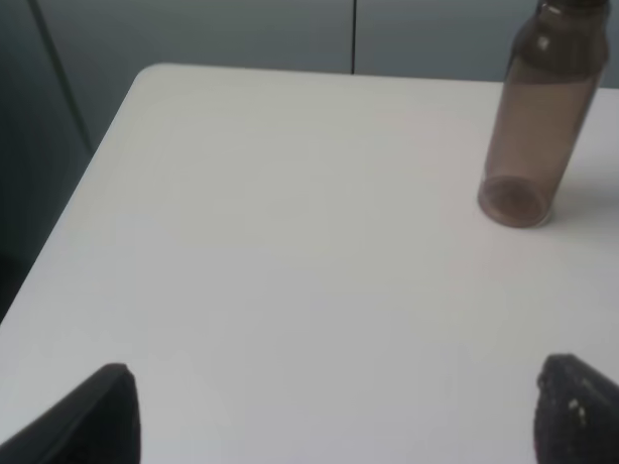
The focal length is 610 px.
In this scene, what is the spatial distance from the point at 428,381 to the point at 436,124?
0.956 ft

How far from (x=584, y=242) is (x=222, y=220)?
1.000ft

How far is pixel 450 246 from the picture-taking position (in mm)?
510

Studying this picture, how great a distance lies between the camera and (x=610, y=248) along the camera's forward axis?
514 mm

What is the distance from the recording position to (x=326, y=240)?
0.511 metres

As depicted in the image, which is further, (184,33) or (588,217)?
(184,33)

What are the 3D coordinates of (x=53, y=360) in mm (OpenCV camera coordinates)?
(-178, 89, 431)

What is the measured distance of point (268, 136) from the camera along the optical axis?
60.2 cm

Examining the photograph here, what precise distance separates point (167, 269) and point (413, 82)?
350 millimetres

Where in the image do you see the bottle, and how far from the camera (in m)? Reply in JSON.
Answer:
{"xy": [541, 109], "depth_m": 0.434}

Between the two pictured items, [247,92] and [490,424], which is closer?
[490,424]

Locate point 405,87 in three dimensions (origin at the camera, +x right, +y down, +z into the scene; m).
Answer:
(0.104, -0.156, 0.663)

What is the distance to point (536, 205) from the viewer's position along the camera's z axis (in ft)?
1.638

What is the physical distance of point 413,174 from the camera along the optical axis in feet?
1.872

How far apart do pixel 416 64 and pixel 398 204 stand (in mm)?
345

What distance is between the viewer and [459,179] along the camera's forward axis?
0.567 m

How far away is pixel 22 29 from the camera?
33.90 inches

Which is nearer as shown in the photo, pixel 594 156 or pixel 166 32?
pixel 594 156
